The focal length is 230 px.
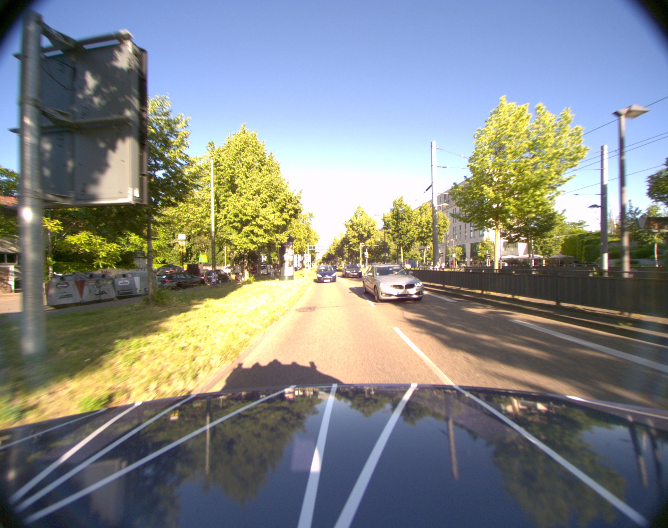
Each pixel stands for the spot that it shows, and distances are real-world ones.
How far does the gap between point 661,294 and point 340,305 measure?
809 cm

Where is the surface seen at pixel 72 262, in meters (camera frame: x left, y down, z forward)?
(24.79, -0.41, 22.12)

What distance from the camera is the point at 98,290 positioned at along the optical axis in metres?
10.7

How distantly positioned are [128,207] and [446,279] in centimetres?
1210

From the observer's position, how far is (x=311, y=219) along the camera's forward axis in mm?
52330

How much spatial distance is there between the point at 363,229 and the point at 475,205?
26.9 meters

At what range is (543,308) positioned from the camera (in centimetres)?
673

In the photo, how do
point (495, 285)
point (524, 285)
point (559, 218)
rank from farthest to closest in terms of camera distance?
point (559, 218)
point (495, 285)
point (524, 285)

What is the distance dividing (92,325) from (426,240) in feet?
131

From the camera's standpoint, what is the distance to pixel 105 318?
22.3ft

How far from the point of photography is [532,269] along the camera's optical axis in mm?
19996

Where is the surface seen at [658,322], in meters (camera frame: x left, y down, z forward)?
(-6.11, 1.05, 4.44)

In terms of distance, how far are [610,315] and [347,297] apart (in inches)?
345

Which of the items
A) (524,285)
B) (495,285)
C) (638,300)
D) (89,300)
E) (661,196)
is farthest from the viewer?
(661,196)

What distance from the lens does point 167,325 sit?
603 centimetres

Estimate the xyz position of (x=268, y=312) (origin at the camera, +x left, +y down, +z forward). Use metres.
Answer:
(2.21, 1.51, 7.80)

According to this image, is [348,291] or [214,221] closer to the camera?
[348,291]

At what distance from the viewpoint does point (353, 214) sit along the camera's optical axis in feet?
127

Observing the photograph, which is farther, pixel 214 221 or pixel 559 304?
pixel 214 221

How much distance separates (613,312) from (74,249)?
32.6 m

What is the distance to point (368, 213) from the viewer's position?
38.9m

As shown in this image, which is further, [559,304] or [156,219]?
[156,219]

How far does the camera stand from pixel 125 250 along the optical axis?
91.8ft
